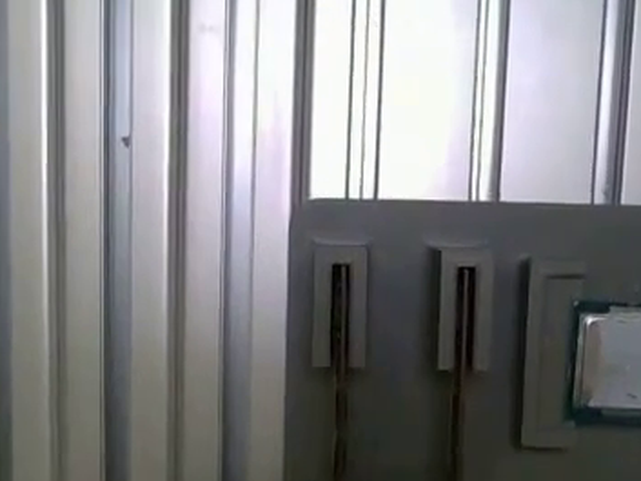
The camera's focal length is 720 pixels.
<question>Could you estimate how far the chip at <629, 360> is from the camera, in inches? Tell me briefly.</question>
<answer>8.3 in, roughly.</answer>
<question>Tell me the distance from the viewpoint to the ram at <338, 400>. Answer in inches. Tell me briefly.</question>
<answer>Estimated at 8.8 in.</answer>
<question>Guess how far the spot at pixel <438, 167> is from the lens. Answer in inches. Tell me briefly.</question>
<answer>The depth is 9.2 in.</answer>
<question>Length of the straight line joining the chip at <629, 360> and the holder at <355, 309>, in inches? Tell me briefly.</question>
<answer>3.3 in</answer>
